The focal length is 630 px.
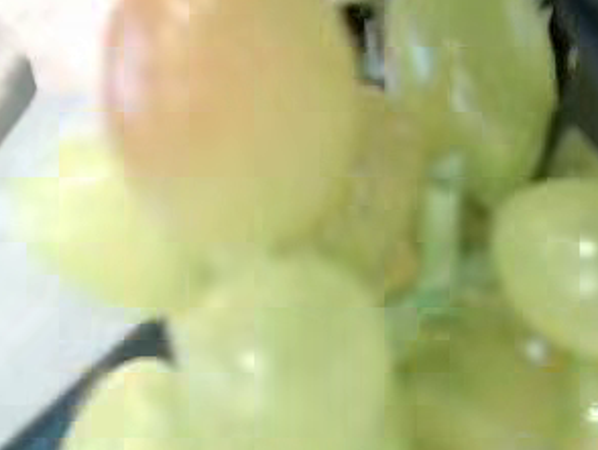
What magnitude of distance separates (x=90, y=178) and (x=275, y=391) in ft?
0.118

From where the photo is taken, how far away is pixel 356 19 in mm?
130

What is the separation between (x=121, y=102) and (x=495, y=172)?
52 mm

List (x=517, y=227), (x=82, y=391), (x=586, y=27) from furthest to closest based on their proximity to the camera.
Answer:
1. (x=82, y=391)
2. (x=517, y=227)
3. (x=586, y=27)

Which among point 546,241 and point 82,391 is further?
point 82,391

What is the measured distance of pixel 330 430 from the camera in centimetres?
6.7

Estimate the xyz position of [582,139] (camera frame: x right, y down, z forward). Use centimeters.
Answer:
(3.9, -1.2, 8.3)

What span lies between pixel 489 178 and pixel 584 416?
0.116 ft

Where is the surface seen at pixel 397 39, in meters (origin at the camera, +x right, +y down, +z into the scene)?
(0.016, -0.030, 0.098)

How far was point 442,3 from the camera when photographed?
0.094 metres

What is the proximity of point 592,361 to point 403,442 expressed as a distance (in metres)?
0.029

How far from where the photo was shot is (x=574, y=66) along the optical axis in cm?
7.6

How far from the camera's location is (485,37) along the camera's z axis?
89 millimetres

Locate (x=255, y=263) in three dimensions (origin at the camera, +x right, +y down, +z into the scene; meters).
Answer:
(-0.005, 0.004, 0.072)

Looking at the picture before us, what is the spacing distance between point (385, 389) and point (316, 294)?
0.047 ft

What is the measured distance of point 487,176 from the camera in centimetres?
9.0

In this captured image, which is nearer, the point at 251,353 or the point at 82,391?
the point at 251,353

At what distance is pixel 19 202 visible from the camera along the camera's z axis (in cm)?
8.6

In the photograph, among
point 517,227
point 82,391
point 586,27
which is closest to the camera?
point 586,27

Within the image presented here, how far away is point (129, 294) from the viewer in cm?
8.3

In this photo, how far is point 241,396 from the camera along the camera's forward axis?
0.065 metres

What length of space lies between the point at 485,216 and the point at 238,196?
0.136ft

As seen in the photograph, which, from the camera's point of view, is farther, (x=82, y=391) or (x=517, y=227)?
(x=82, y=391)
